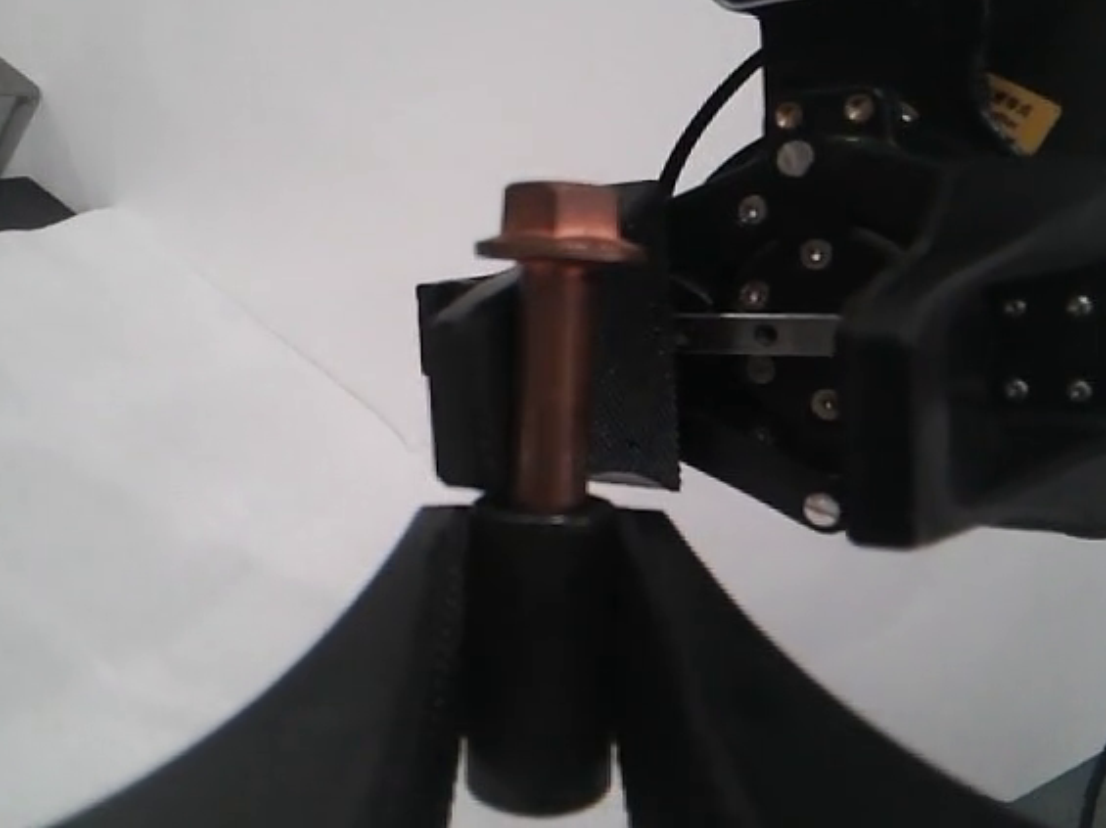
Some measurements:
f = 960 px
### A robot computes the horizontal offset from the copper bolt at pixel (551, 331) to the yellow label at pixel (1016, 104) in image pixels, with x increasing rightward. Is that offset positive or negative?
Positive.

### Scanning the image like a line of Arabic text, which would you come to first, the yellow label at pixel (1016, 104) or the black sleeve at pixel (535, 660)?
The yellow label.

### Using top-left origin pixel coordinates, which of the copper bolt at pixel (551, 331) or the black sleeve at pixel (535, 660) has the minimum vertical coordinate?
The copper bolt.

